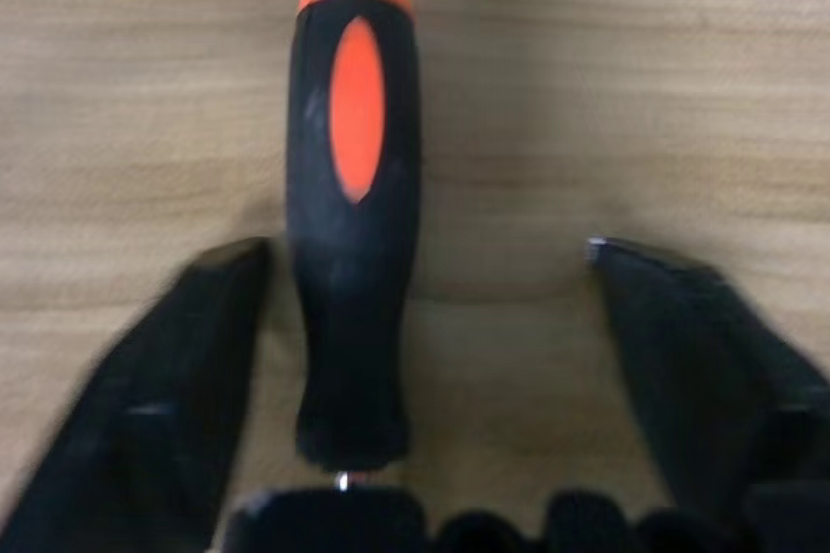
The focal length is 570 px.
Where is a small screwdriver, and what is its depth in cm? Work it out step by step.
Position in the image: (352, 222)
Edges: (286, 219), (418, 219)
Size in the image = 418 - 286 = 132 px
Real size ≈ 2.2 cm
Depth = focal length * real size / size in the image = 570 * 2.2 / 132 = 9.5 cm
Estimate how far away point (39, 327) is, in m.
0.106
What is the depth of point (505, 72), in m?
0.123
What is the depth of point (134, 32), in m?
0.126
